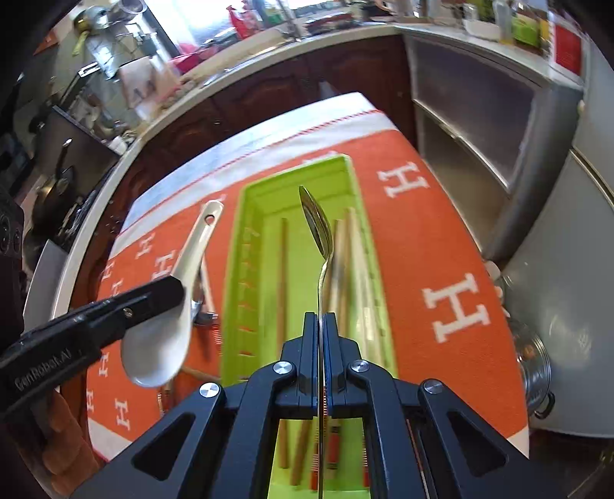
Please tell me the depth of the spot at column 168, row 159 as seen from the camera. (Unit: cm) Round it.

Its depth is about 79 centimetres.

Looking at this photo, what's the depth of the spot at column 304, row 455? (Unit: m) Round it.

Estimated at 0.14 metres.

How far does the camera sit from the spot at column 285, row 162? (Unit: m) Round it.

It's 0.32 metres away.

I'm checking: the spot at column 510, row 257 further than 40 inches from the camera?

no

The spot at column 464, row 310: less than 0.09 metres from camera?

no

